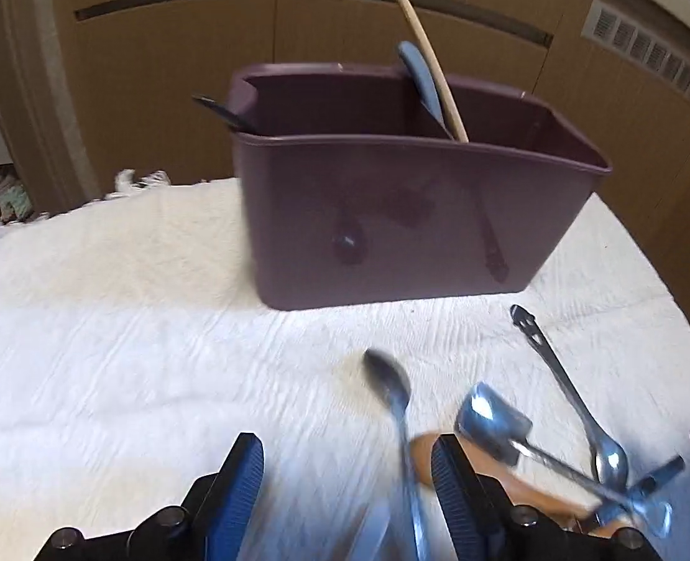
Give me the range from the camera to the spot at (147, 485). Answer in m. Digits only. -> 0.138
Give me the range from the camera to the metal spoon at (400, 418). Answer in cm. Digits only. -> 17.5
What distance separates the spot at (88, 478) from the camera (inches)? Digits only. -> 5.3
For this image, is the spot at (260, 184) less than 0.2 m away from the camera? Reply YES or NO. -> YES
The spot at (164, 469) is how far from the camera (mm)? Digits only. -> 144
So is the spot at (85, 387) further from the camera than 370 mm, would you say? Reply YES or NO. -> NO
